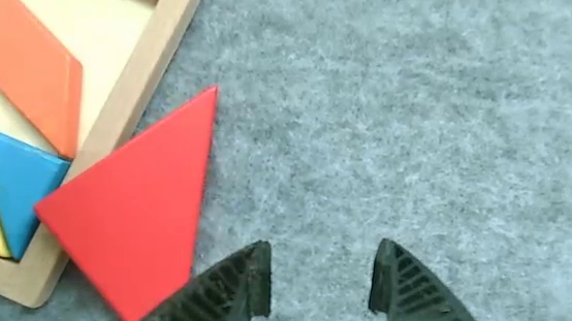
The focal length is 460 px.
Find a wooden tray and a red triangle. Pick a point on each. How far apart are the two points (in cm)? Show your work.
Wooden tray: at (120, 7), depth ~ 16.4 cm
Red triangle: at (125, 218), depth ~ 14.3 cm
Gap in the image plane ~ 7.2 cm
Depth gap = 16.4 - 14.3 = 2.1 cm
Total distance = sqrt(gap in the image plane**2 + depth gap**2) = sqrt(7.2**2 + 2.1**2) = 7.5 cm
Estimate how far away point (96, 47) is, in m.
0.162
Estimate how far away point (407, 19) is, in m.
0.167
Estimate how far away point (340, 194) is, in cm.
15.9
